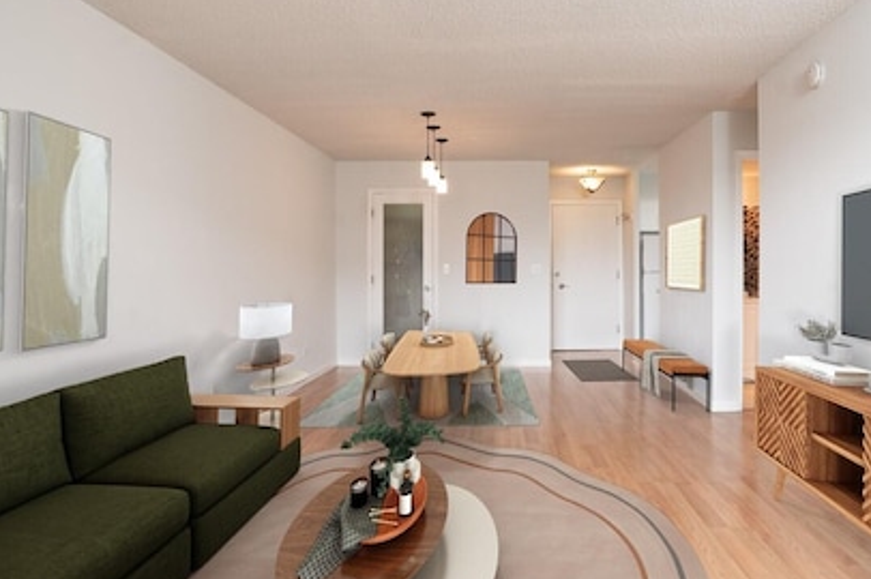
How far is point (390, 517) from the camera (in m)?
1.86
